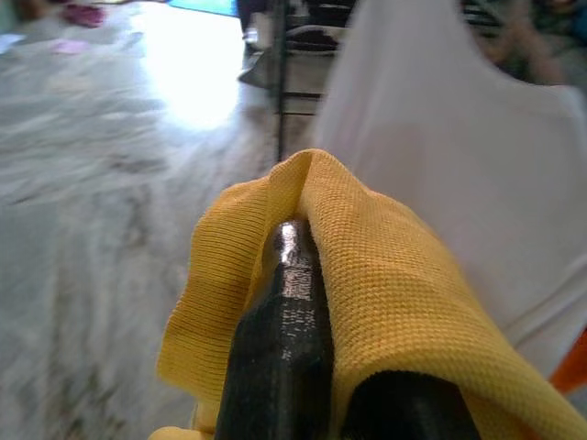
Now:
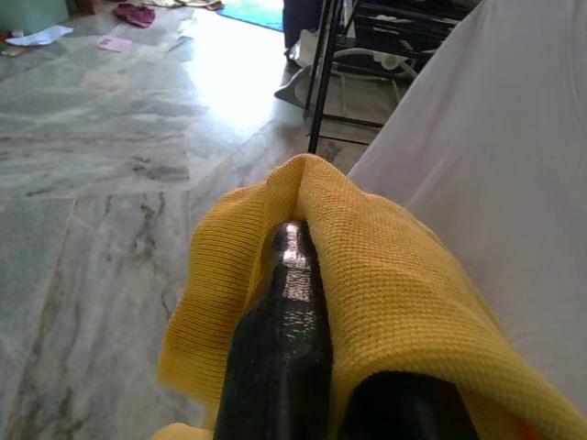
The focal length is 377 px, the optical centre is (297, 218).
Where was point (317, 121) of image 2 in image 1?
[281, 100]
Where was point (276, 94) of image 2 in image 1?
[239, 79]
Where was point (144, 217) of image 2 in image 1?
[133, 209]
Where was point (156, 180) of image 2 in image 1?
[137, 173]
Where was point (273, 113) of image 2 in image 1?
[239, 97]
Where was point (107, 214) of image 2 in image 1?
[97, 210]
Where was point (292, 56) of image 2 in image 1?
[251, 40]
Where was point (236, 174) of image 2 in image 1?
[212, 159]
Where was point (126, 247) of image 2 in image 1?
[120, 238]
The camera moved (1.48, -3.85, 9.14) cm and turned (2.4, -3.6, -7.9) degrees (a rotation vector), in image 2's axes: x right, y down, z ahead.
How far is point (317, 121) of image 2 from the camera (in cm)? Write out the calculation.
In image 1: (281, 100)
Lens distortion: small
With the camera's turn undone = (281, 100) rotated by (-2.4, 3.6, 7.9) degrees = (320, 118)
Parallax in x = 320 − 317 = 3 px, too small to triangulate
Estimated depth ≈ 78.7 cm
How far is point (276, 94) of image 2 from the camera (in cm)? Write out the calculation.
In image 1: (239, 79)
Lens distortion: small
With the camera's turn undone = (239, 79) rotated by (-2.4, 3.6, 7.9) degrees = (282, 93)
Parallax in x = 282 − 276 = 6 px, too small to triangulate
Estimated depth ≈ 145.4 cm
